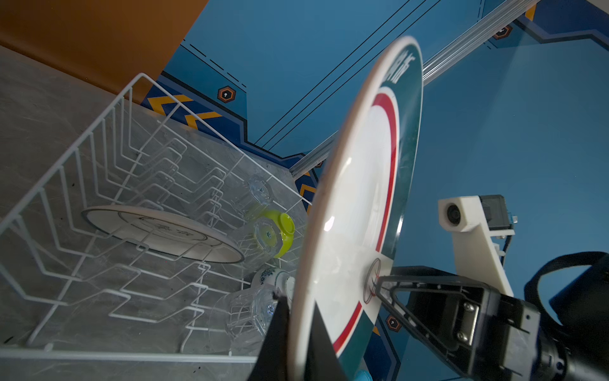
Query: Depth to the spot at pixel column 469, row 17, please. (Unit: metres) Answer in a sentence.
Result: Along the camera's viewing axis, the spot at pixel column 469, row 17 is 0.615 m out.
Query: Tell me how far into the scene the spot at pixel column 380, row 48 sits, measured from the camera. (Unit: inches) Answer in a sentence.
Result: The distance from the camera to the spot at pixel column 380, row 48 is 23.2 in.
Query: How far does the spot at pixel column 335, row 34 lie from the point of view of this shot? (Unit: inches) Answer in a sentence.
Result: The distance from the camera to the spot at pixel column 335, row 34 is 20.0 in.
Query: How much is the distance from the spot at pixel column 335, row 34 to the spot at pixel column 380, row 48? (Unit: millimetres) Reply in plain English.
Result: Straight-line distance, the spot at pixel column 335, row 34 to the spot at pixel column 380, row 48: 161 mm.
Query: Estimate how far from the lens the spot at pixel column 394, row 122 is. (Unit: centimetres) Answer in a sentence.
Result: The distance between the lens and the spot at pixel column 394, row 122 is 15.8 cm.
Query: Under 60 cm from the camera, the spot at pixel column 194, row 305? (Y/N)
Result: Y
